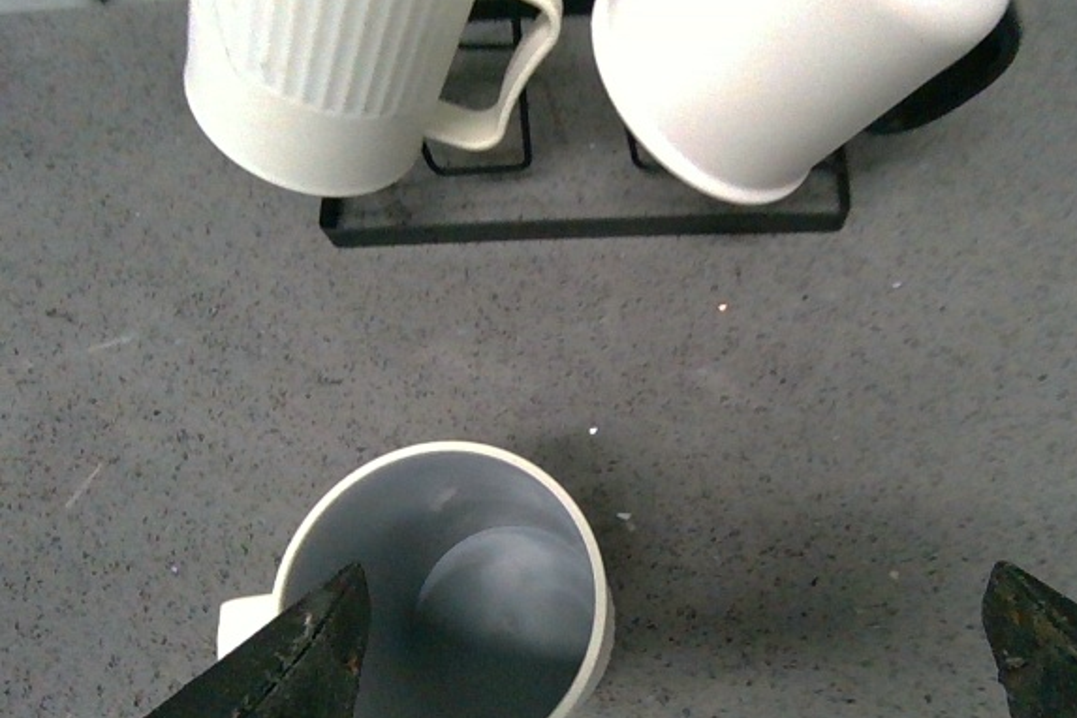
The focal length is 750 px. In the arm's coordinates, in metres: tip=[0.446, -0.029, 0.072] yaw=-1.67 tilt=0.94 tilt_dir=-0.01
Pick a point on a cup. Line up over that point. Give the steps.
Cup: at (320, 53)
Where the gripper would land: (675, 680)
Error right in the picture ≈ -0.095 m
Error up in the picture ≈ 0.155 m
Picture right, in the arm's axes = (cos(yaw), sin(yaw)) = (cos(-1.67), sin(-1.67)) = (-0.099, -0.995)
Picture up, in the arm's axes = (-sin(yaw), cos(yaw)) = (0.995, -0.099)
Move = error right · picture right + error up · picture up = -0.095 · (-0.099, -0.995) + 0.155 · (0.995, -0.099) = (0.164, 0.079) m
Goal = tip + move = (0.446, -0.029) + (0.164, 0.079) = (0.610, 0.050) m
Length of the move = √(0.164² + 0.079²) = 0.182 m
Lined up before the move (within 0.02 m)? 0.182 ≥ 0.02, so no
